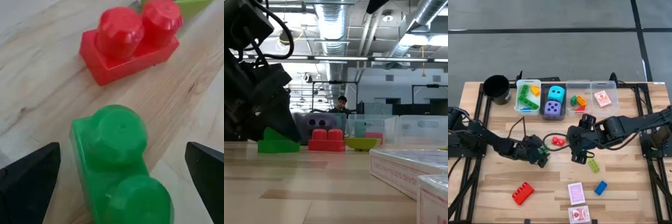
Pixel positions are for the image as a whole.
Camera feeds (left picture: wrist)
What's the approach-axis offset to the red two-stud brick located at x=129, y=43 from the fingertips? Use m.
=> ~0.021 m
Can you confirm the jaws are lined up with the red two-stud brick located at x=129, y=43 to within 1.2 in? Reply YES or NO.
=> NO
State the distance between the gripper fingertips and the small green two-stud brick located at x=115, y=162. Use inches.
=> ~1.0 in
